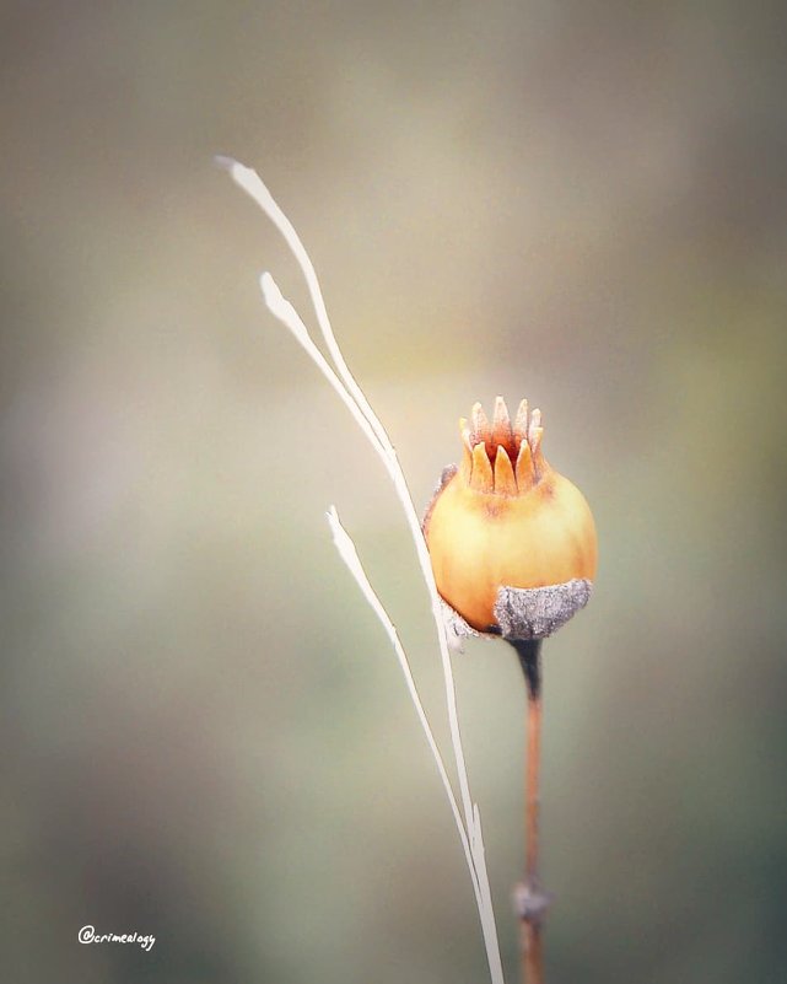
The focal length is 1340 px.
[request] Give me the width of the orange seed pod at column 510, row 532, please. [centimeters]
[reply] ~1.0 cm
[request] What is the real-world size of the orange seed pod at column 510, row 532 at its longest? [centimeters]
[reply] ~1.5 cm
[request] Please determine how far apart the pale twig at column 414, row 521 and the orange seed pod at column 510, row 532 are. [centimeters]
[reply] ~0.8 cm
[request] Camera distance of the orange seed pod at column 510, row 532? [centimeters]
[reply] ~8.0 cm
